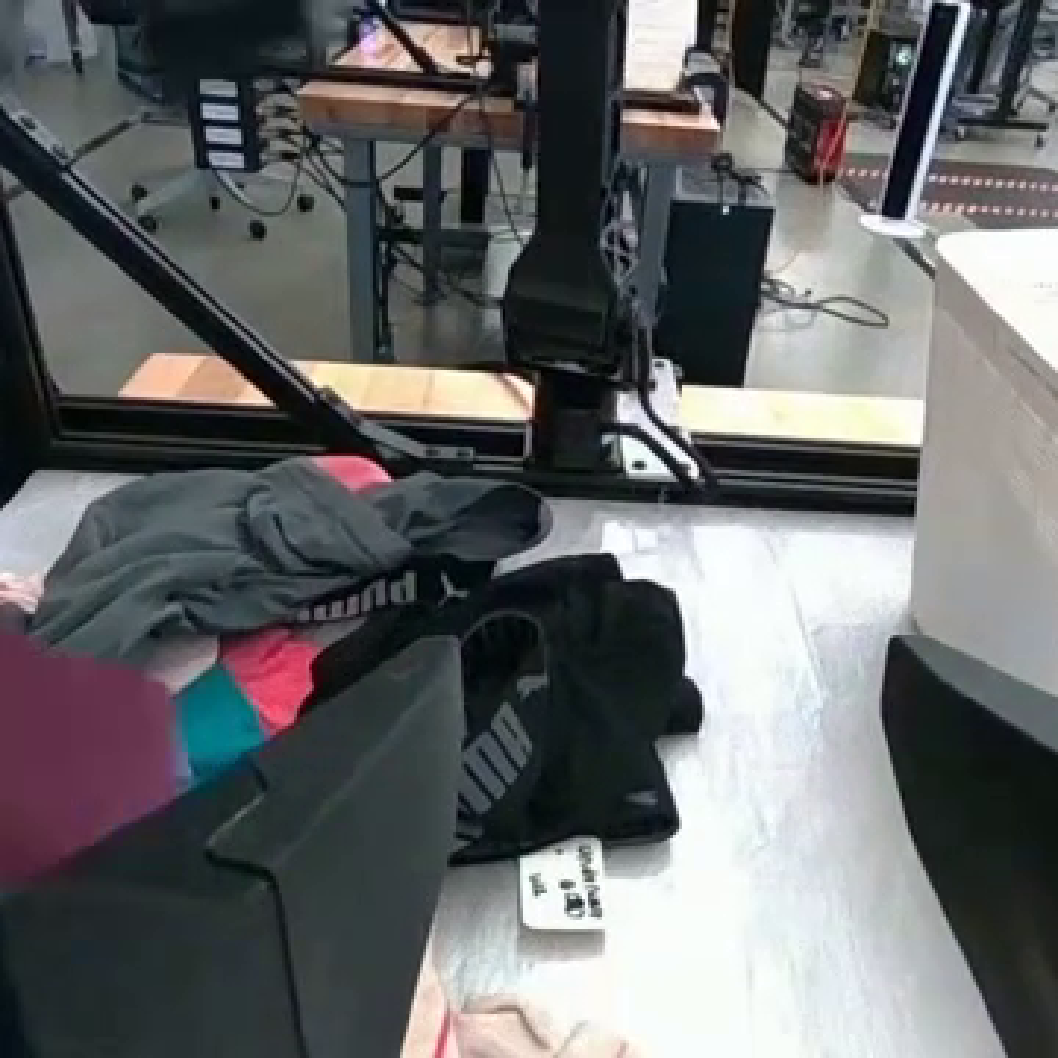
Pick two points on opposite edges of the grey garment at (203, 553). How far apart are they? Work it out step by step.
True size ≈ 21.4 cm
Opposite edges: (45, 595), (476, 481)
Size in pixels = √((476 − 45)² + (595 − 481)²) = 446 px
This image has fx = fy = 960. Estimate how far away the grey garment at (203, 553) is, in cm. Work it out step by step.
Depth = focal length × true size / size in pixels = 960 × 21.4 / 446 = 46.1 cm
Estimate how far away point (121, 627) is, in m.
0.412
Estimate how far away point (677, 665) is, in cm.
46.7
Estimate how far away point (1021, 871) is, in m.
0.078
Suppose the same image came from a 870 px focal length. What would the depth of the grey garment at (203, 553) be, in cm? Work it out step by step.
Depth = focal length × true size / size in pixels = 870 × 21.4 / 446 = 41.7 cm
